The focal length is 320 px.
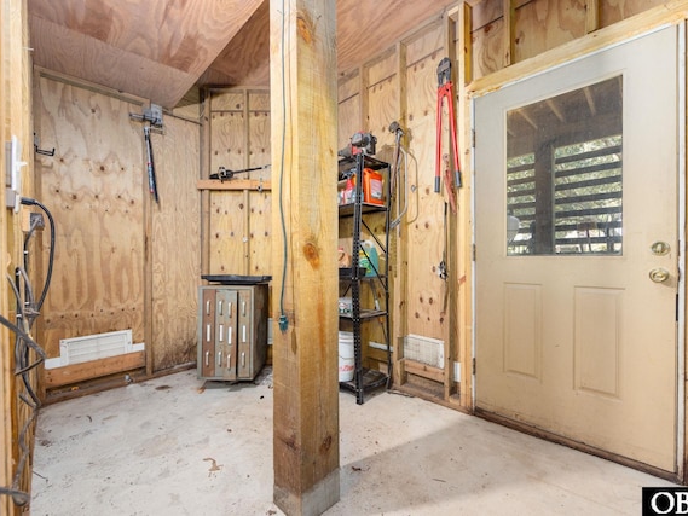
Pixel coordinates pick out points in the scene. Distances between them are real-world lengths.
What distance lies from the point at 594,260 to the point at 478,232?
63 centimetres

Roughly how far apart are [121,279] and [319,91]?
2463 mm

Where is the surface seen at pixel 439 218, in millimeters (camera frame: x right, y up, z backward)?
(708, 294, -2353)

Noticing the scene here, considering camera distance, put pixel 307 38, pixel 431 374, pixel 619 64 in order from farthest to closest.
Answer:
1. pixel 431 374
2. pixel 619 64
3. pixel 307 38

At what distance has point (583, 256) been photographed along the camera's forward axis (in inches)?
65.4

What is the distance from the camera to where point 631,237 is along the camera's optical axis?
152 centimetres

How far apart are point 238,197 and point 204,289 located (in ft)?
3.45

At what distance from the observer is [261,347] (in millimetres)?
2880

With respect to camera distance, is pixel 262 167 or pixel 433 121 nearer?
pixel 433 121

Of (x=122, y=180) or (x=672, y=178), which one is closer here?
(x=672, y=178)

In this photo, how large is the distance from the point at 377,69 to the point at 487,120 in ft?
4.07

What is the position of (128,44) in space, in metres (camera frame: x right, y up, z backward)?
(-1.44, 1.44, -2.21)

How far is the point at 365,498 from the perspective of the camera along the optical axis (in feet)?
4.42

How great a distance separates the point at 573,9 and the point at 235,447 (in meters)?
3.03

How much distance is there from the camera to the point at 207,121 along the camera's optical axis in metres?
3.19

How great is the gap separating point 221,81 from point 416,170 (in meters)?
2.12

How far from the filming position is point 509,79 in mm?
1916

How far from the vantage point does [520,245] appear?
190cm

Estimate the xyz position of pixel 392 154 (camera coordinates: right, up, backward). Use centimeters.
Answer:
(41, 87, -267)

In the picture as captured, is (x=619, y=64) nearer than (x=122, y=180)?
Yes

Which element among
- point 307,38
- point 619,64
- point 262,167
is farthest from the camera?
point 262,167

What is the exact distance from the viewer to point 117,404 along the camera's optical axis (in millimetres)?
2328

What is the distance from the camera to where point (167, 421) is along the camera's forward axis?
2.06 m
